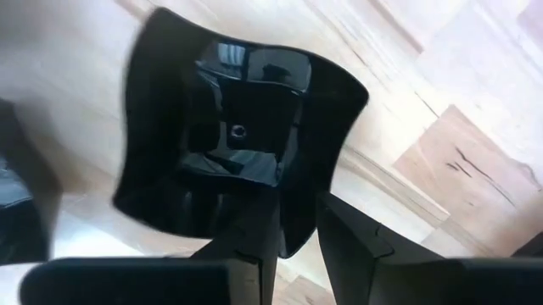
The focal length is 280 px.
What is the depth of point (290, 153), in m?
0.148
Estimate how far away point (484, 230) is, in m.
0.173
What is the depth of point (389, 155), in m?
0.155
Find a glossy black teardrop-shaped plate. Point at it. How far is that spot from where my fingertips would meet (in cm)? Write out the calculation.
Where the fingertips would meet: pixel (298, 200), depth ~ 10.9 cm
Glossy black teardrop-shaped plate: pixel (243, 108), depth ~ 14.0 cm
Ahead = object depth - fingertip depth = 14.0 - 10.9 = 3.1 cm
Right of the fingertips ~ -2.5 cm
Down from the fingertips ~ -4.1 cm
Distance = sqrt(ahead**2 + right**2 + down**2) = sqrt(3.1**2 + (-2.5)**2 + (-4.1)**2) = 5.7 cm
